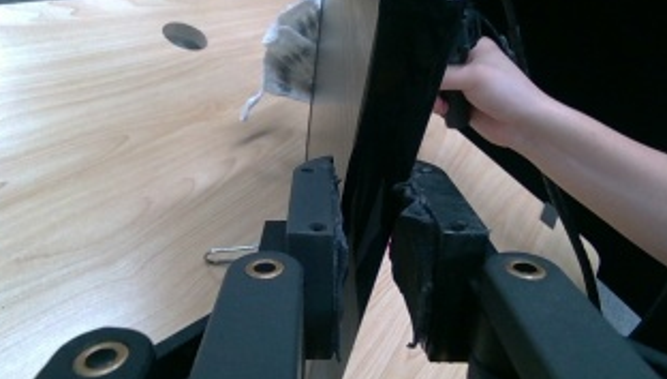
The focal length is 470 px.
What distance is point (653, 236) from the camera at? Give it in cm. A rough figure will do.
42 cm

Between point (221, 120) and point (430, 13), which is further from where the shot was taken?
point (221, 120)

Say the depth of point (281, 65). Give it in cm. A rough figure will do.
41 cm

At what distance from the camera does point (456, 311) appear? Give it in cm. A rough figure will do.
8 cm

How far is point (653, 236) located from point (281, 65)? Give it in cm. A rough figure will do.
36 cm

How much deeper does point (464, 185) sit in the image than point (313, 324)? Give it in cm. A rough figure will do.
48 cm

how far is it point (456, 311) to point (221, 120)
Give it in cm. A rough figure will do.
39 cm

